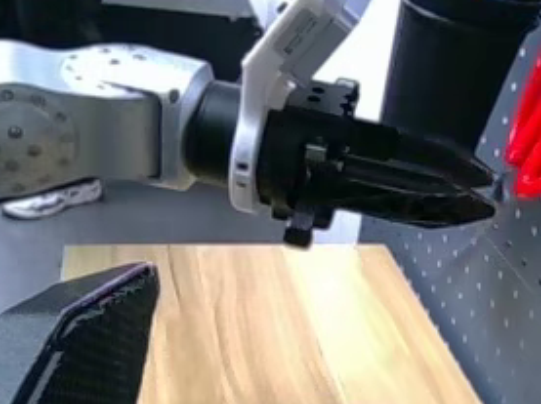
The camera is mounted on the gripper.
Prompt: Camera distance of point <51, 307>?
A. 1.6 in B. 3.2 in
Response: B

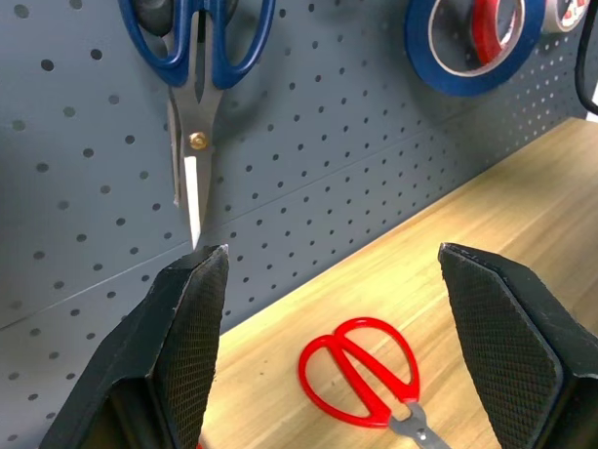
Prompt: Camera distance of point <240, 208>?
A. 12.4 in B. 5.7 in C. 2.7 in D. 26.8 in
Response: A

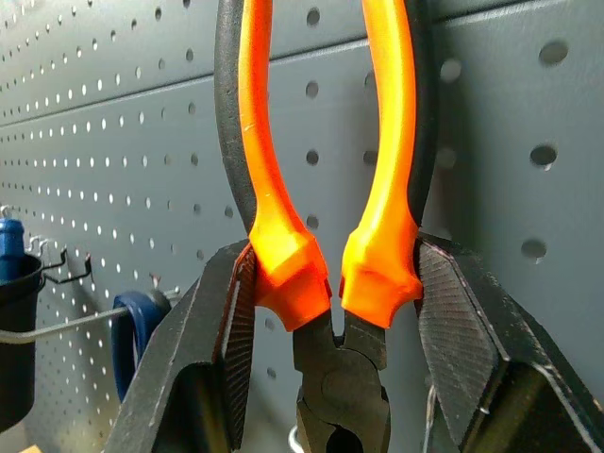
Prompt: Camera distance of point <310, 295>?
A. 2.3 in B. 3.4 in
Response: B

